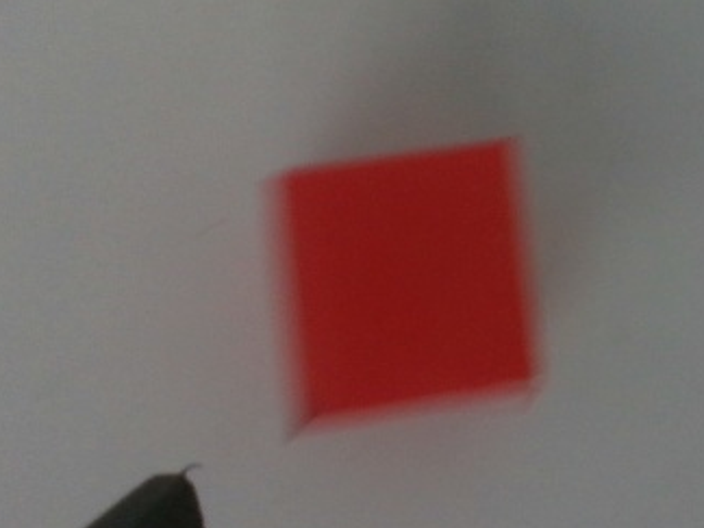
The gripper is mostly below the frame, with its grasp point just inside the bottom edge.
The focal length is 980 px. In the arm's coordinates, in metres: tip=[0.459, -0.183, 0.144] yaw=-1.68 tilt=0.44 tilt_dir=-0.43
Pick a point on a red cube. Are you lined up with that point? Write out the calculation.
Red cube: pixel (403, 220)
Spot straight below the gripper: (425, 424)
Offset right in the picture ≈ -0.006 m
Offset up in the picture ≈ 0.046 m
Picture right, in the arm's axes = (cos(yaw), sin(yaw)) = (cos(-1.68), sin(-1.68)) = (-0.109, -0.994)
Picture up, in the arm's axes = (-sin(yaw), cos(yaw)) = (0.994, -0.109)
Move = offset right * picture right + offset up * picture up = -0.006 * (-0.109, -0.994) + 0.046 * (0.994, -0.109) = (0.046, 0.001) m
New position = tip + move = (0.459, -0.183) + (0.046, 0.001) = (0.505, -0.182) m
Length of the move = sqrt(0.046^2 + 0.001^2) = 0.046 m
Lined up (within 0.02 m)? 0.046 >= 0.02, so no
